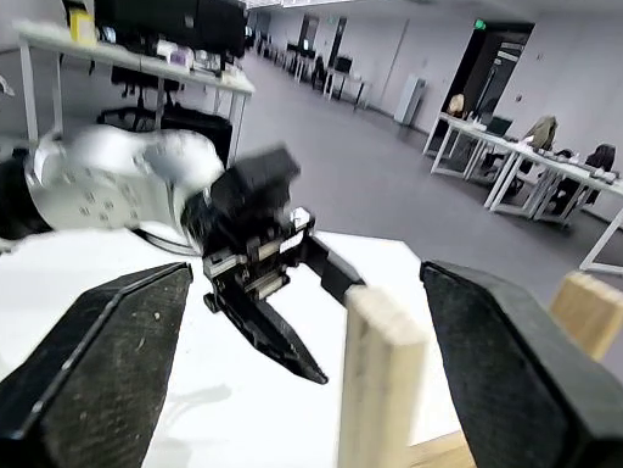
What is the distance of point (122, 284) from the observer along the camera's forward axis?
7.4 cm

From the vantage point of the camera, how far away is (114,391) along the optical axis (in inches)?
2.49

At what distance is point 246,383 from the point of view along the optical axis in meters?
0.386

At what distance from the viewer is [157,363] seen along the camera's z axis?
8.0 centimetres

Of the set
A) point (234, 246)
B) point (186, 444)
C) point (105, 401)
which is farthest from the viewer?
point (186, 444)

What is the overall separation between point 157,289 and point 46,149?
26.9 centimetres

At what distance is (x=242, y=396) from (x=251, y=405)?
0.042 ft

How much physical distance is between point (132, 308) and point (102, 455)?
0.081 ft

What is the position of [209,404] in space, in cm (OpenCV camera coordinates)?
(-9.9, 16.5, 35.3)

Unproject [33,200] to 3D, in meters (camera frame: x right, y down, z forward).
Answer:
(-0.208, -0.025, 0.278)

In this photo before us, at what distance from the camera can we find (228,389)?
0.373 metres

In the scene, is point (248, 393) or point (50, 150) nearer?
point (50, 150)

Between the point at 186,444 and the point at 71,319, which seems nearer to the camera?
the point at 71,319

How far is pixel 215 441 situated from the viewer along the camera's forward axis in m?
0.323

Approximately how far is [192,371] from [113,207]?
19.1cm

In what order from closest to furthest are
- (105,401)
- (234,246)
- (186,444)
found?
(105,401) → (234,246) → (186,444)

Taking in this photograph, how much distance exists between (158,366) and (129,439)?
0.016 metres

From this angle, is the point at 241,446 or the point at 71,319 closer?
the point at 71,319

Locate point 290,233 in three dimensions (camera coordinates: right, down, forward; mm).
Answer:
(-15, 0, 260)

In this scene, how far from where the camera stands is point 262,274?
256 mm

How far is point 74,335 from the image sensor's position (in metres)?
0.060

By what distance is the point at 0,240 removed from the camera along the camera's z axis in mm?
298
